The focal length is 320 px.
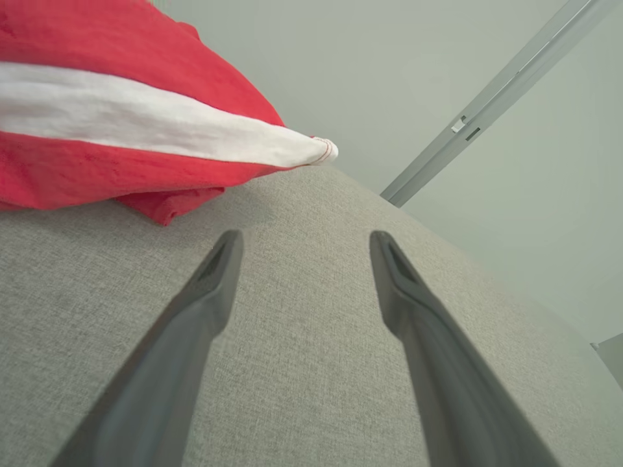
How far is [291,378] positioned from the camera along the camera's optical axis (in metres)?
0.20

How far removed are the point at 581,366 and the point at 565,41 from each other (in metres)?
0.57

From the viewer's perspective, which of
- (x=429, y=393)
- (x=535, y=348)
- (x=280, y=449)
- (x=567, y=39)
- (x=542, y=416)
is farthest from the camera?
(x=567, y=39)

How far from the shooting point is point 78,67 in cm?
12.8

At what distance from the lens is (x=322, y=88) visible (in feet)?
2.15

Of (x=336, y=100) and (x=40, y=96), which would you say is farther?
(x=336, y=100)

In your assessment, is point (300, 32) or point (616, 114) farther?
point (616, 114)

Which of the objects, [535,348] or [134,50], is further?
[535,348]

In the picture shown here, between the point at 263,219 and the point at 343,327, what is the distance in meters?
0.11

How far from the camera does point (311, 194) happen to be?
346 mm

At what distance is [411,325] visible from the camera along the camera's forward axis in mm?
77

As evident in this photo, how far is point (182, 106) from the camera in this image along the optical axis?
0.15 metres

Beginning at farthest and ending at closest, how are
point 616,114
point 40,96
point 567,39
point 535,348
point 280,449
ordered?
point 616,114 → point 567,39 → point 535,348 → point 280,449 → point 40,96

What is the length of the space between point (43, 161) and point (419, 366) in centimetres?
17.6

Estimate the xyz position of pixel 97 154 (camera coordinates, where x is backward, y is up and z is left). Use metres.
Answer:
(-0.142, 0.038, 0.102)

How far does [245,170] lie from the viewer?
180mm

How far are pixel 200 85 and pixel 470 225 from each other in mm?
840

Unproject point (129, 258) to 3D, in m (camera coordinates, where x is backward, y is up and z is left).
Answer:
(-0.184, -0.015, 0.109)

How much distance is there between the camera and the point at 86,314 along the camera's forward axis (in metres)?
0.15

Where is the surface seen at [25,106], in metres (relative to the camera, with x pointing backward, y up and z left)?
(-0.127, 0.056, 0.126)

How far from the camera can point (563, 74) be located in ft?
2.02

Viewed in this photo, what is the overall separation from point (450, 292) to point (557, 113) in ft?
1.83

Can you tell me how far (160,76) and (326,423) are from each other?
0.708 ft
